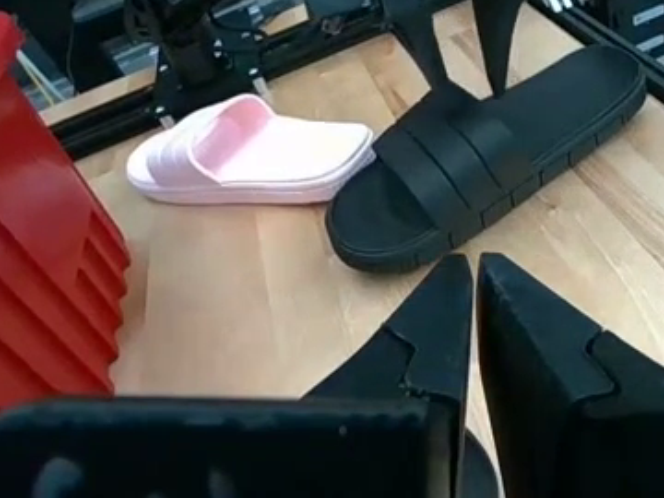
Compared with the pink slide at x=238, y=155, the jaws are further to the right in the image.
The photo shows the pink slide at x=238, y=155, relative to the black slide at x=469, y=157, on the left.
